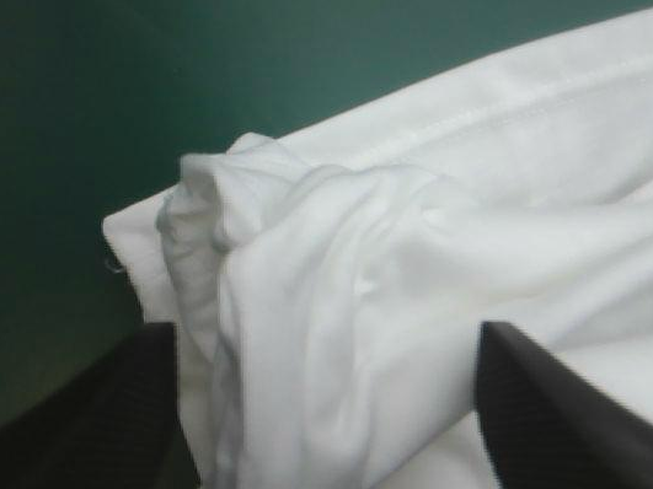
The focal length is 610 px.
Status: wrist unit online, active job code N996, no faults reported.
distance from camera to the point at (529, 187) (centimeters)? No need to be exact.
about 19 cm
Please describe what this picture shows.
The picture shows a crumpled piece of white fabric on a dark green surface, with two blurred dark gripper fingers at the lower corners.
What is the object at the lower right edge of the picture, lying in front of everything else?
It appears to be a dark, ridged gripper finger, which is out of focus.
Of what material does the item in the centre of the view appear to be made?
Woven or knitted cloth
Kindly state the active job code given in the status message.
The active job code is N996.
